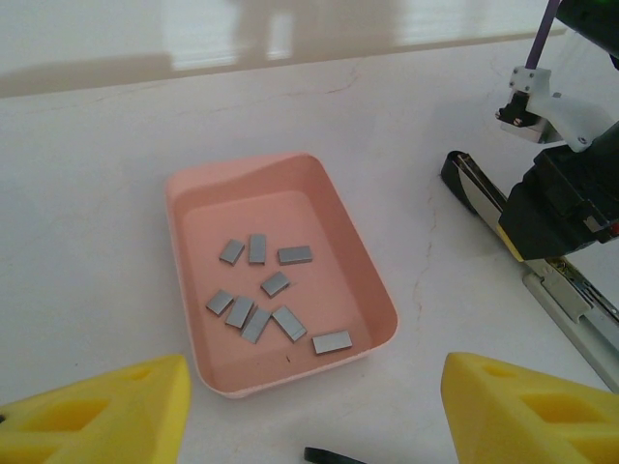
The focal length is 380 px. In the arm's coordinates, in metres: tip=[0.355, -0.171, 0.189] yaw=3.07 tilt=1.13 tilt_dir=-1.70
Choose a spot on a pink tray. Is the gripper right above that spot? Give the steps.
Pink tray: pixel (179, 249)
Spot straight below the gripper: below the image
Gap right in the image ≈ -0.082 m
Gap up in the image ≈ 0.131 m
Image right, in the arm's axes = (cos(yaw), sin(yaw)) = (cos(3.07), sin(3.07)) = (-0.997, 0.072)
Image up, in the arm's axes = (-sin(yaw), cos(yaw)) = (-0.072, -0.997)
Move = gap right × image right + gap up × image up = -0.082 × (-0.997, 0.072) + 0.131 × (-0.072, -0.997) = (0.072, -0.137) m
New position = tip + move = (0.355, -0.171) + (0.072, -0.137) = (0.427, -0.308) m
Length of the move = √(0.072² + (-0.137)²) = 0.155 m
Lined up (within 0.02 m)? 0.155 ≥ 0.02, so no
